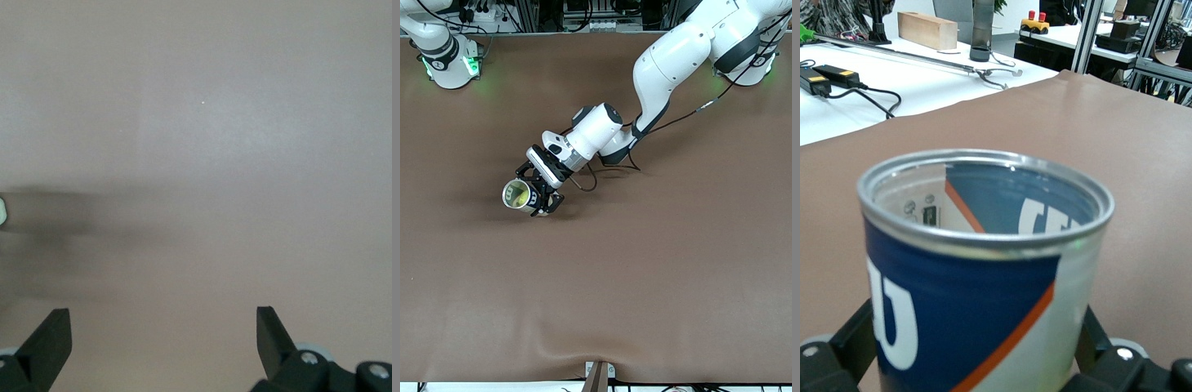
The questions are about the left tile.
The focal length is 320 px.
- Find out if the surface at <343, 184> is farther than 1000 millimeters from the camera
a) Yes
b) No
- b)
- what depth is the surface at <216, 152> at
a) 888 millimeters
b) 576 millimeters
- b)
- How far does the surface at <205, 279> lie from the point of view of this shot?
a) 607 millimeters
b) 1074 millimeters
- a)
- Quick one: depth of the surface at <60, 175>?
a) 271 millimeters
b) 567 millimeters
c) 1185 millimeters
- b)
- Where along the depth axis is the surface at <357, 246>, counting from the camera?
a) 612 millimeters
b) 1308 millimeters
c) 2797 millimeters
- a)
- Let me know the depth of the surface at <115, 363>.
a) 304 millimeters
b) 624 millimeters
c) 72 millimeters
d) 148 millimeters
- b)
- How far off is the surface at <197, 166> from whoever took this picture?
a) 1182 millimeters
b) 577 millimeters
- b)
